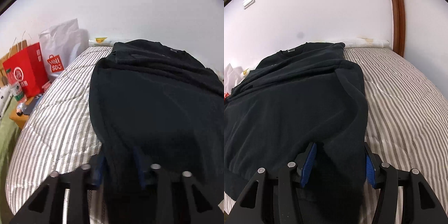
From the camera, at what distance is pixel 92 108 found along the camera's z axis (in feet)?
0.51

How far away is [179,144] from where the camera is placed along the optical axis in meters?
0.12

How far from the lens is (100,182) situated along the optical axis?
6.6 cm

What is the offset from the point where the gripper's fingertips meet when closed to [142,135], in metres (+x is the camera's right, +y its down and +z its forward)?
(0.031, -0.012, 0.006)

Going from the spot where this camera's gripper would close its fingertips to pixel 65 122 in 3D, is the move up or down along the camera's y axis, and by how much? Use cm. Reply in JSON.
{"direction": "up", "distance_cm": 2.8}

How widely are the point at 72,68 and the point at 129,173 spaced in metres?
0.30

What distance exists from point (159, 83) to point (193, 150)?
15.5 centimetres

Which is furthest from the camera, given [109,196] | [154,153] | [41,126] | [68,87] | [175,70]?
[175,70]

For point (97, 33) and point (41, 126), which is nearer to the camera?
point (41, 126)

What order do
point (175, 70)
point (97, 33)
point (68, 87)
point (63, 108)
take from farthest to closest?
point (97, 33) > point (175, 70) > point (68, 87) > point (63, 108)

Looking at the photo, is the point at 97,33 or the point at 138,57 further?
the point at 97,33

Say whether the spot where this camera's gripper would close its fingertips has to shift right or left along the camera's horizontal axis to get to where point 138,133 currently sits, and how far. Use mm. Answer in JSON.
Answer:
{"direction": "right", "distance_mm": 26}

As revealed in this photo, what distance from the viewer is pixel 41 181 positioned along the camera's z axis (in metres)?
0.09

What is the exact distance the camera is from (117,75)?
22.7 cm

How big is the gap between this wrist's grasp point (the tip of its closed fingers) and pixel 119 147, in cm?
0.5

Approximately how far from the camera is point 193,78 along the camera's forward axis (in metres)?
0.23

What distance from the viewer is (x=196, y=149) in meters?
0.12

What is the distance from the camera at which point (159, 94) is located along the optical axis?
184 millimetres

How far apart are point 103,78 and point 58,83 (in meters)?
0.11

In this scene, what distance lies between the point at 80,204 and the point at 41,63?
1.977 ft

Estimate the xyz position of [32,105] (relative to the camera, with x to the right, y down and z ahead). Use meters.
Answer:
(-0.359, -0.034, 0.376)

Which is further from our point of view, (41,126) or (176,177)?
(41,126)

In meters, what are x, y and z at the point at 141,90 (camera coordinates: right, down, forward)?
(0.056, -0.042, 0.192)

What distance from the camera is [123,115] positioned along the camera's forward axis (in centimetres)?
15.5

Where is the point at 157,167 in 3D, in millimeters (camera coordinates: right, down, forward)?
(37, 45, 73)

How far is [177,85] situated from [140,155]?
0.667 ft
